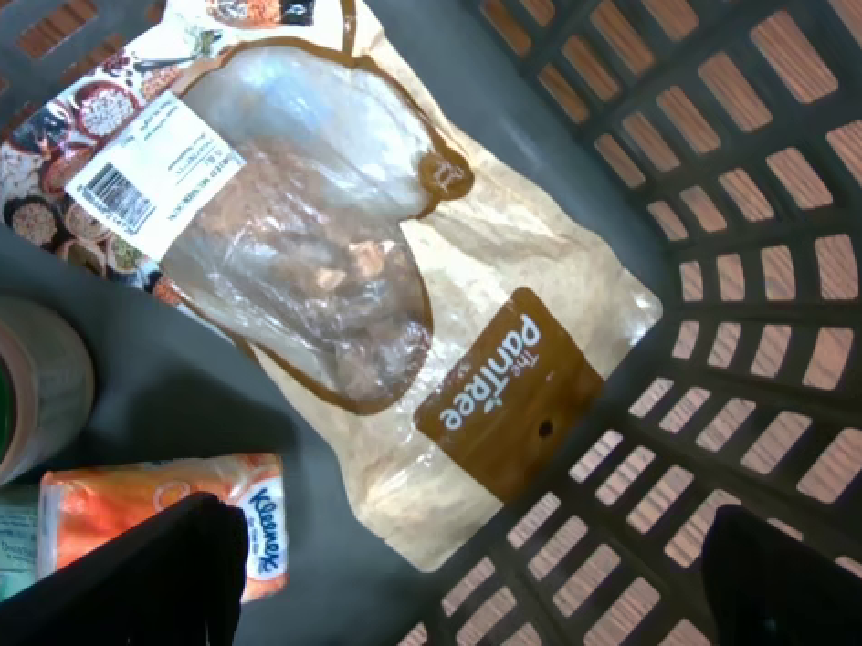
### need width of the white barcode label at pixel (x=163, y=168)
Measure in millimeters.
I'd estimate 49 millimeters.

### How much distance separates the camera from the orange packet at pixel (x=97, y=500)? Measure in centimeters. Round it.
18 centimeters, roughly.

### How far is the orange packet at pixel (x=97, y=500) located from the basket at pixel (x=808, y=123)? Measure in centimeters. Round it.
Around 24 centimeters, point to point.

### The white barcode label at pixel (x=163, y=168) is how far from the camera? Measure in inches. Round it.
Approximately 8 inches.

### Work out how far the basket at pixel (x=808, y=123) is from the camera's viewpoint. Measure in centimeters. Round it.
That's 16 centimeters.

